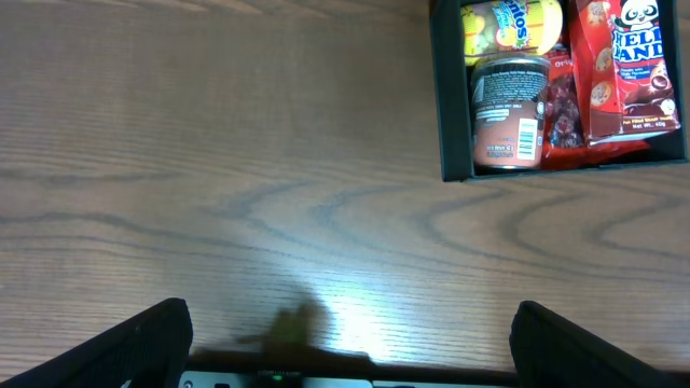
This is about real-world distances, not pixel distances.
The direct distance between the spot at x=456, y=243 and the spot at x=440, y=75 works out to 18.1cm.
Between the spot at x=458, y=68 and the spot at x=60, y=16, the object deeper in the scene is the spot at x=60, y=16.
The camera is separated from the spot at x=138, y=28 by 38.2cm.
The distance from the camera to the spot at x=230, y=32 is 38.2cm.
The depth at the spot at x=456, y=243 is 38.5cm.
